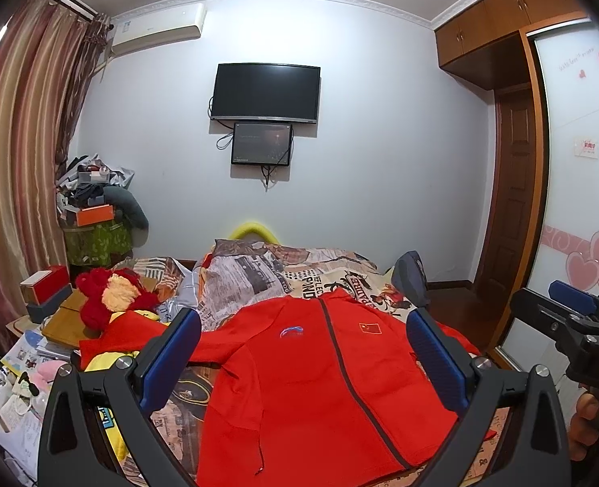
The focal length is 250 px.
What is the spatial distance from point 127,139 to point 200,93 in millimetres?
658

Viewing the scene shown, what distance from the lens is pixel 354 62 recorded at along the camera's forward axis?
141.0 centimetres

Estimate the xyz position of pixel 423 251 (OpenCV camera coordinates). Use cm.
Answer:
(104.2, 6.6, 188.5)

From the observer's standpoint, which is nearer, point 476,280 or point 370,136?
point 370,136

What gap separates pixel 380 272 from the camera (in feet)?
6.217

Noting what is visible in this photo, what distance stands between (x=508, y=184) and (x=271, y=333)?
2.184 m

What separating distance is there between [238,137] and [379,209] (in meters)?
1.114

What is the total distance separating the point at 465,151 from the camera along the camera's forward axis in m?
1.671

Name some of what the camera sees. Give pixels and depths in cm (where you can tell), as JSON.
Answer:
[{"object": "smaller dark screen", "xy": [262, 143], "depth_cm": 148.2}, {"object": "yellow fabric", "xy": [110, 361]}, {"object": "black flat TV", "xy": [265, 92], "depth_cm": 137.9}, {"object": "bed", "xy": [383, 287], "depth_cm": 89.6}, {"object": "big red zip-up jacket", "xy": [303, 387], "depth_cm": 40.8}]

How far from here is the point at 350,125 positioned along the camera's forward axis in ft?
5.110

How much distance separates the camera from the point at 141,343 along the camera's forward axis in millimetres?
438

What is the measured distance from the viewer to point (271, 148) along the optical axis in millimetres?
1499

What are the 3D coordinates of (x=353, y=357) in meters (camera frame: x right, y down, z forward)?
(0.117, 0.250, 0.489)

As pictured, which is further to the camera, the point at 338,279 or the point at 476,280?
the point at 476,280

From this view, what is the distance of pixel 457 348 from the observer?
0.076 meters

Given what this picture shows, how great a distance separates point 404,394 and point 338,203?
1467 mm

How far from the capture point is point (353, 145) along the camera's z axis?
159.9 centimetres

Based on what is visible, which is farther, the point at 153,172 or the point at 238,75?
the point at 153,172
